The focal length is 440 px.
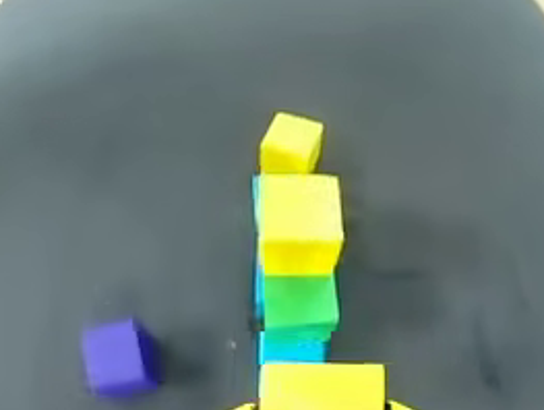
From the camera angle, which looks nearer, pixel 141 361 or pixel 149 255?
pixel 141 361

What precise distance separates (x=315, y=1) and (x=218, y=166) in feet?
0.738

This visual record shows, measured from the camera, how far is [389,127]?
0.308 metres

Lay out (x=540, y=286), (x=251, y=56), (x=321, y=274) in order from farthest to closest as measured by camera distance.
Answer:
1. (x=251, y=56)
2. (x=540, y=286)
3. (x=321, y=274)

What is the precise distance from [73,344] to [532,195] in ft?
1.044

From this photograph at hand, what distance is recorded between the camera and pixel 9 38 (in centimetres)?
38.9

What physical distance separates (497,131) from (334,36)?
0.164 metres

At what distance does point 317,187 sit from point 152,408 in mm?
141

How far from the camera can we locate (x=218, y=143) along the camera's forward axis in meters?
0.298

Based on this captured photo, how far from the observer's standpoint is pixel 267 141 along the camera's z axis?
26.2 cm

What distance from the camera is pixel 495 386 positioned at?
0.205m

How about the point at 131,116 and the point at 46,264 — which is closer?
the point at 46,264

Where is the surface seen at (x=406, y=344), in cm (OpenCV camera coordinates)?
(7.2, 7.6, 22.1)

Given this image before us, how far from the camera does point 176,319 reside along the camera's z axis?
0.230m

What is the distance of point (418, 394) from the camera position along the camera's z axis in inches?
8.08

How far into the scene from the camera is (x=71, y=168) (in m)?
0.289

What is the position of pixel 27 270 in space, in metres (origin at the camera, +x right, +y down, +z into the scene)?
(-0.158, 0.037, 0.247)

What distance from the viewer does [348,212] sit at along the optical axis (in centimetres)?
26.8

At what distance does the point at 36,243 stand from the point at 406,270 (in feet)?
0.771

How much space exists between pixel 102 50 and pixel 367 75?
0.771ft

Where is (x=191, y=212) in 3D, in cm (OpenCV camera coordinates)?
(-5.0, 0.4, 26.8)

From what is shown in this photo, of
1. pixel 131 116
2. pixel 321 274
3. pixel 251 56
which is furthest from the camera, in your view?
pixel 251 56

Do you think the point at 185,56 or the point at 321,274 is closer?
the point at 321,274
